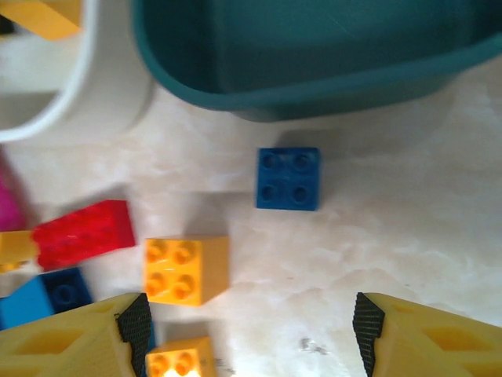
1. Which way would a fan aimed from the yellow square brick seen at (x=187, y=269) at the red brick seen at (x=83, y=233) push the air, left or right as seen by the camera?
left
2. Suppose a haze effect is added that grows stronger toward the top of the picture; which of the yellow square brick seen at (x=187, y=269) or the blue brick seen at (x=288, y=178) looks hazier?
the blue brick
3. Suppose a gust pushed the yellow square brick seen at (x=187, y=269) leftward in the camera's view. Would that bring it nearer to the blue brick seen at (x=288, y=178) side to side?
no
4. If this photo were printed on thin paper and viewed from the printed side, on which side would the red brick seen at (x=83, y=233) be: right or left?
left
